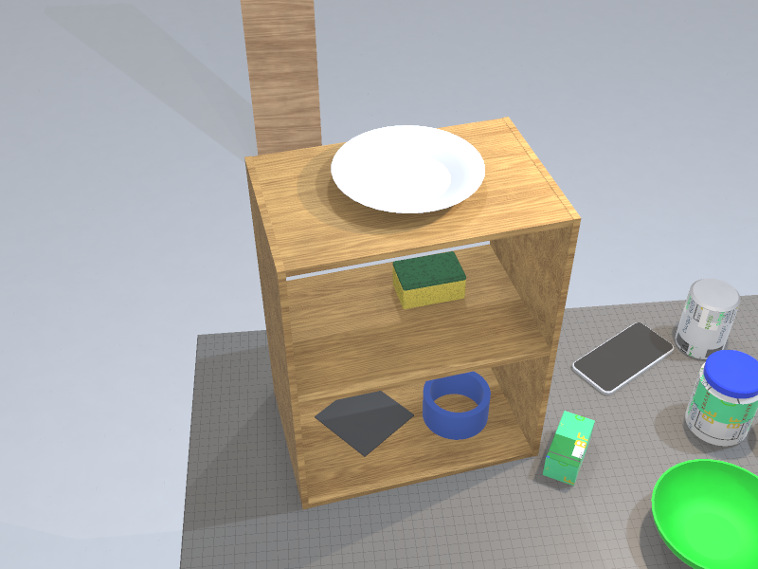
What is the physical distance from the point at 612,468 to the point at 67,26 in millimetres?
3803

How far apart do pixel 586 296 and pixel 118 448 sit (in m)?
1.470

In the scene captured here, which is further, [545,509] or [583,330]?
[583,330]

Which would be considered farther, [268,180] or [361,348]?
[361,348]

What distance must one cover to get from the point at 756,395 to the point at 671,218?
2013 mm

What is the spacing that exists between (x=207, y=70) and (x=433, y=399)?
2.944 meters

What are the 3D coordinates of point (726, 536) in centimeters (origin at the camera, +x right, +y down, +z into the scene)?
(44.9, 32.5, 115.8)

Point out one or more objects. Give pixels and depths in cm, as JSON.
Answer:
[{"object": "phone", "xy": [622, 357], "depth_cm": 138.7}, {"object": "box", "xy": [568, 448], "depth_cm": 121.8}]

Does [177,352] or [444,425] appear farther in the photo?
[177,352]

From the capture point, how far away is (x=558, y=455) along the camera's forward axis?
1.208 metres

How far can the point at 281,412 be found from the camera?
49.52 inches

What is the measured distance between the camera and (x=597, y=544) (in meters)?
1.154

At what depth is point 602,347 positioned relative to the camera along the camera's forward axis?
4.608 feet

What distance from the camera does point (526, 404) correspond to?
1243 millimetres

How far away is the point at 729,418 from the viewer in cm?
122.5

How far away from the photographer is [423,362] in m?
1.102

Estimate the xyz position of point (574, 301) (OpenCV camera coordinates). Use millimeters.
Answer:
(613, 52, 2809)

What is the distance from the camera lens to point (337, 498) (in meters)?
1.201
